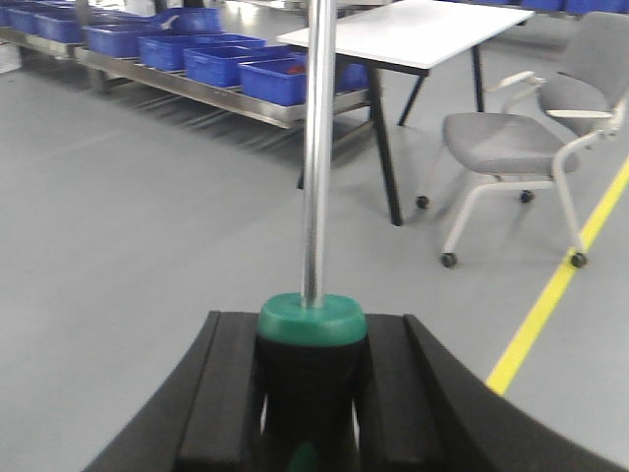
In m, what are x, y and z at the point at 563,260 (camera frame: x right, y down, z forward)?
(0.989, 0.158, 1.942)

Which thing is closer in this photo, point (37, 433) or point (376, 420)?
point (376, 420)

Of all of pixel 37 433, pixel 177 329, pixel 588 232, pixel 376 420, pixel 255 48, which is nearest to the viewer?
pixel 376 420

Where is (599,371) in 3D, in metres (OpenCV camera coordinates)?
(0.863, 0.457, 1.486)

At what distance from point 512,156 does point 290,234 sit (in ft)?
3.06

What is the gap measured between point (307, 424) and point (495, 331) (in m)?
1.67

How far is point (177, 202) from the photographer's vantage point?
234.1 centimetres

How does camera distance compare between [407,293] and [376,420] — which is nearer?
[376,420]

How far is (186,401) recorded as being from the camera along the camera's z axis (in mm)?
81

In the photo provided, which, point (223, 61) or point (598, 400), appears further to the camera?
point (223, 61)

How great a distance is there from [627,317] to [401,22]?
154.0 centimetres

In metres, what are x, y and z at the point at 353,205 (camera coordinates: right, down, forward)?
(0.188, -0.072, 2.299)

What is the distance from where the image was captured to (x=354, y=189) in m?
2.42

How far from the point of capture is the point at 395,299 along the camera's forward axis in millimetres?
1752

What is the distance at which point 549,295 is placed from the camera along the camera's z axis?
1.77 metres

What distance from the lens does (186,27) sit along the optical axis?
3.43 meters

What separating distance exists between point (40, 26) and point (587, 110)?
356.9 cm

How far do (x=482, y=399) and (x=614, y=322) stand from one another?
74.50 inches

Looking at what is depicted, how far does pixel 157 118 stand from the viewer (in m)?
3.23

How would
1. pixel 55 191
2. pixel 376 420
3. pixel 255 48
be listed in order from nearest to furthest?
1. pixel 376 420
2. pixel 55 191
3. pixel 255 48

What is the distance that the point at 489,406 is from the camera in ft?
0.25

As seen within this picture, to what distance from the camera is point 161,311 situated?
1.71m

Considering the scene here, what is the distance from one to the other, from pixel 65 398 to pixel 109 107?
2482mm
